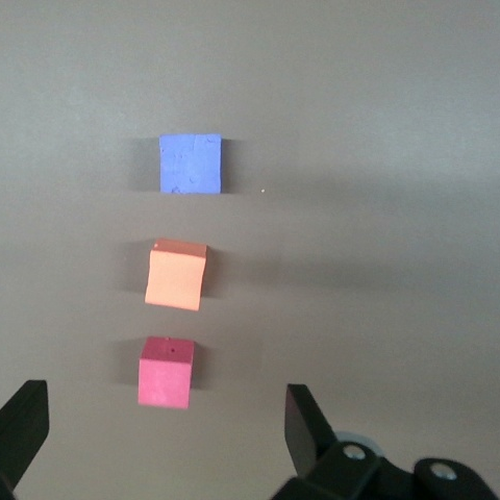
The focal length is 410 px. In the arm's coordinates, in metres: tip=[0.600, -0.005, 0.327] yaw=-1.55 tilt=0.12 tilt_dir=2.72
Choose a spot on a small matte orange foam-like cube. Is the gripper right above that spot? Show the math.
Small matte orange foam-like cube: at (176, 260)
Spot straight below the gripper: (196, 264)
Offset right in the image ~ -0.021 m
Offset up in the image ~ 0.003 m
Image right, in the arm's axes = (cos(yaw), sin(yaw)) = (cos(-1.55), sin(-1.55)) = (0.021, -1.000)
Image up, in the arm's axes = (-sin(yaw), cos(yaw)) = (1.000, 0.021)
Move = offset right * image right + offset up * image up = -0.021 * (0.021, -1.000) + 0.003 * (1.000, 0.021) = (0.003, 0.021) m
Target = tip + move = (0.600, -0.005) + (0.003, 0.021) = (0.603, 0.016) m
Length of the move = sqrt(0.003**2 + 0.021**2) = 0.021 m
Lined up (within 0.02 m)? 0.021 >= 0.02, so no
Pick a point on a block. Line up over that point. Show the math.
Block: at (191, 156)
Spot straight below the gripper: (196, 264)
Offset right in the image ~ -0.003 m
Offset up in the image ~ 0.110 m
Image right, in the arm's axes = (cos(yaw), sin(yaw)) = (cos(-1.55), sin(-1.55)) = (0.021, -1.000)
Image up, in the arm's axes = (-sin(yaw), cos(yaw)) = (1.000, 0.021)
Move = offset right * image right + offset up * image up = -0.003 * (0.021, -1.000) + 0.110 * (1.000, 0.021) = (0.110, 0.005) m
Target = tip + move = (0.600, -0.005) + (0.110, 0.005) = (0.710, 0.000) m
Length of the move = sqrt(0.110**2 + 0.005**2) = 0.110 m
Lined up already (within 0.02 m)? 0.110 >= 0.02, so no
